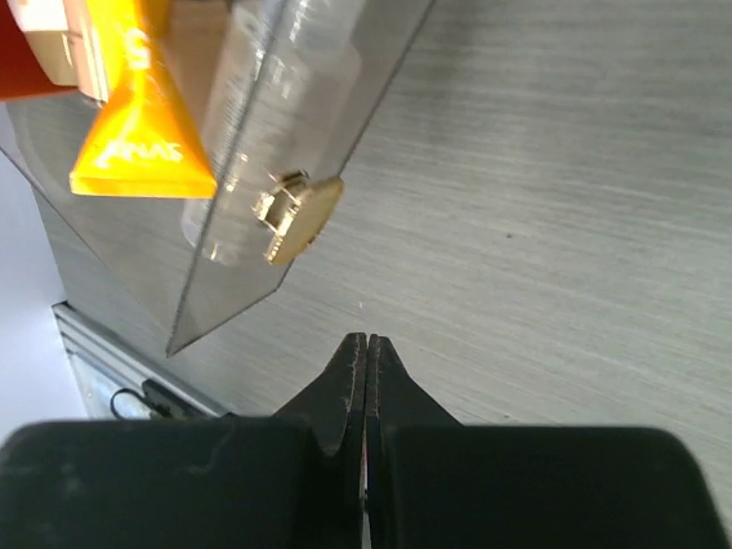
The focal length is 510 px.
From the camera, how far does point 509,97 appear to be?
22.4 cm

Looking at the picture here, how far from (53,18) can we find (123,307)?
1.272 feet

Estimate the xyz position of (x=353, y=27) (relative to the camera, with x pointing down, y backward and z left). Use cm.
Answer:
(-7.7, -15.8, 0.4)

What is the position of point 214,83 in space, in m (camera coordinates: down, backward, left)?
(-0.074, -0.197, 0.058)

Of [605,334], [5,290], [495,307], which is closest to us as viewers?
[605,334]

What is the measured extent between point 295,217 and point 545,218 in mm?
125

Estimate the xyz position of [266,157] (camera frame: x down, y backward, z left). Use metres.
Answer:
(-0.039, -0.169, 0.033)

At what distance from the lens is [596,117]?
0.206 m

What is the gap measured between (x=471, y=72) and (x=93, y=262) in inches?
19.31

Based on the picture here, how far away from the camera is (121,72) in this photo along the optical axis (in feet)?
0.561

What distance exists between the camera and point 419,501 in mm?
33

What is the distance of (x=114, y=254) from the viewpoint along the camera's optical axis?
0.521 m

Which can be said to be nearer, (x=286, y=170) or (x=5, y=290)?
(x=286, y=170)

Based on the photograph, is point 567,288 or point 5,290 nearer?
point 567,288

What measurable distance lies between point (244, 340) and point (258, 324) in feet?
0.107

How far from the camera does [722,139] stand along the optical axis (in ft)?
0.602

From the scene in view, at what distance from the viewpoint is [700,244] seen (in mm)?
200

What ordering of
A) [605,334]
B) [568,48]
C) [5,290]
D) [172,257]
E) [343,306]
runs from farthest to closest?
[5,290] > [172,257] > [343,306] > [605,334] > [568,48]

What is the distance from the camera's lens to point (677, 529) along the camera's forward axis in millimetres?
30

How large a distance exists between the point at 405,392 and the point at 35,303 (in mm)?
724

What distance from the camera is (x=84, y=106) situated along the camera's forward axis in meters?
0.445

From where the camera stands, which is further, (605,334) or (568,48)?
(605,334)

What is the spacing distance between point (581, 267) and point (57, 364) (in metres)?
0.739
